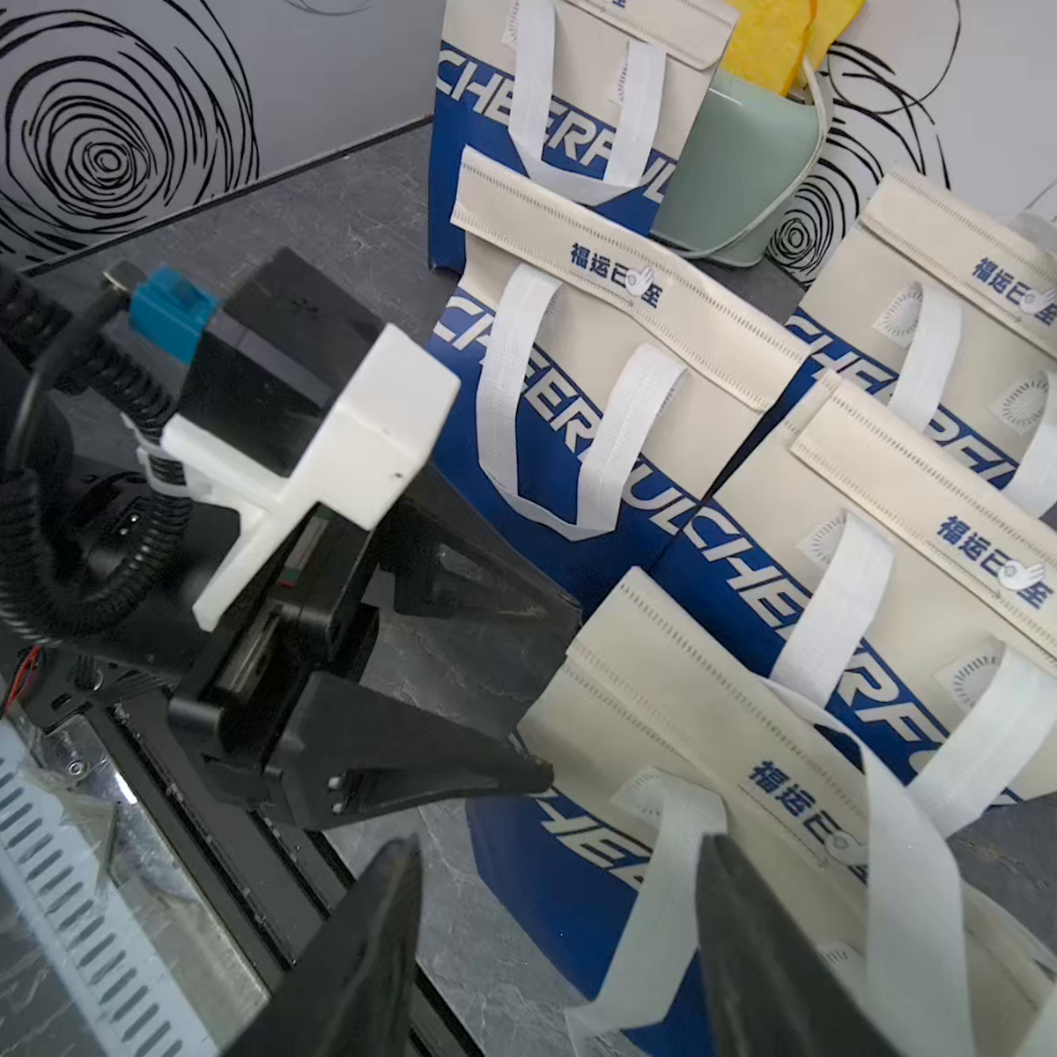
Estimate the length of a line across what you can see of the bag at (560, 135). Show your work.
Physical span ≈ 19.9 cm
Edges: (432, 135), (687, 135)
Apparent span = 687 - 432 = 255 px
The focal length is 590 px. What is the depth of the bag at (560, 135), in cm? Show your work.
Distance from the camera = focal length × physical span / apparent span = 590 × 19.9 / 255 = 46.0 cm
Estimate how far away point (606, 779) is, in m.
0.222
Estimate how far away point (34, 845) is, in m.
0.340
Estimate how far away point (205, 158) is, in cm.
60.9
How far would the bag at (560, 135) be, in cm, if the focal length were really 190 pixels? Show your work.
Distance from the camera = focal length × physical span / apparent span = 190 × 19.9 / 255 = 14.8 cm
